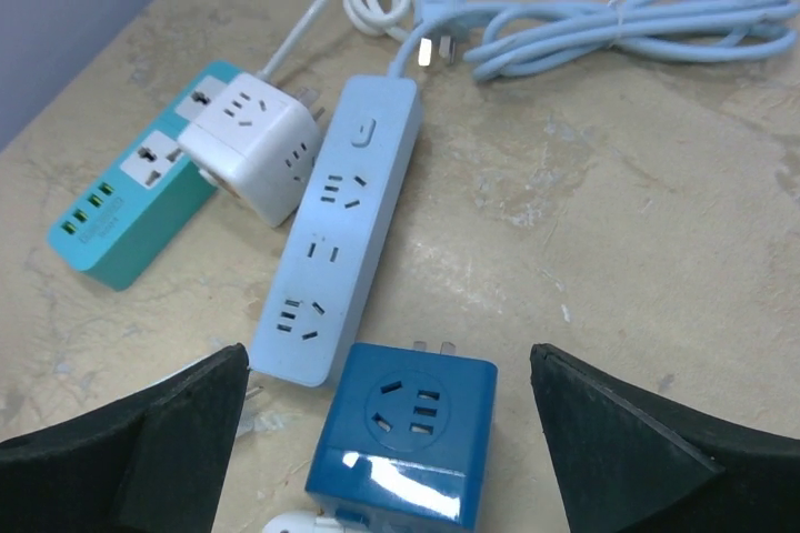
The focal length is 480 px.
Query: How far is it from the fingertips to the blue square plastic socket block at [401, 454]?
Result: 3.9 cm
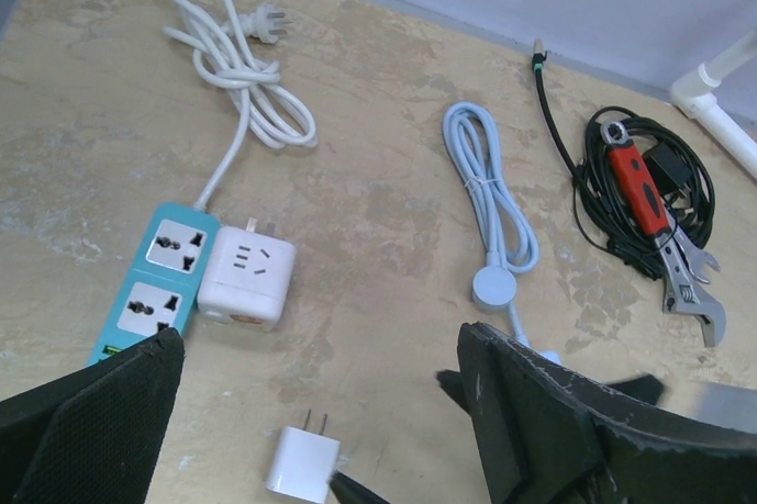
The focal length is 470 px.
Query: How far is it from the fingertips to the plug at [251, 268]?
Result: 18.4 cm
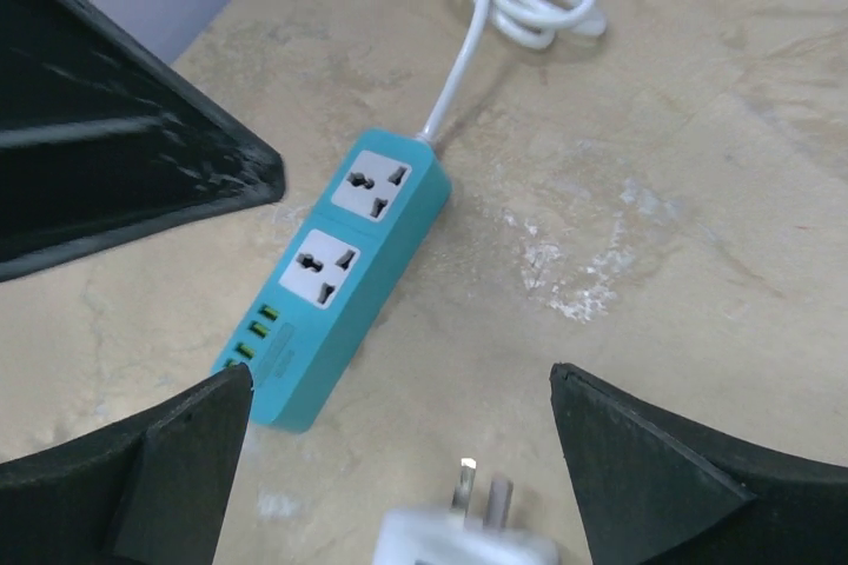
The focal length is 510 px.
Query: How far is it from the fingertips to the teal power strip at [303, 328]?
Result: 10.5 cm
